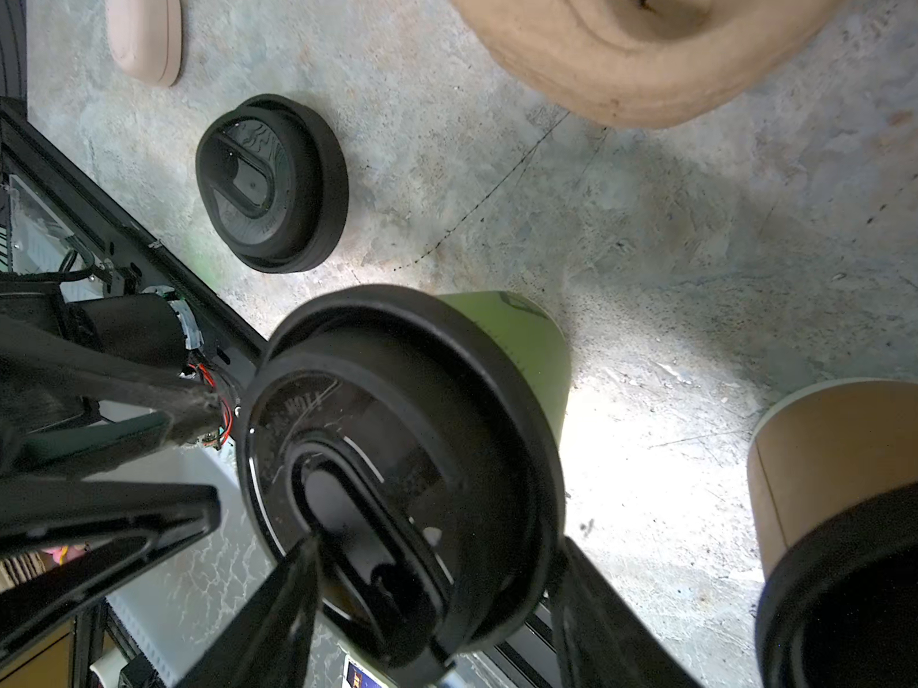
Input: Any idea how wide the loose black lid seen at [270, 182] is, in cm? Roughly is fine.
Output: 8cm
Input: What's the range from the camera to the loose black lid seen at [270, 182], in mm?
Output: 200mm
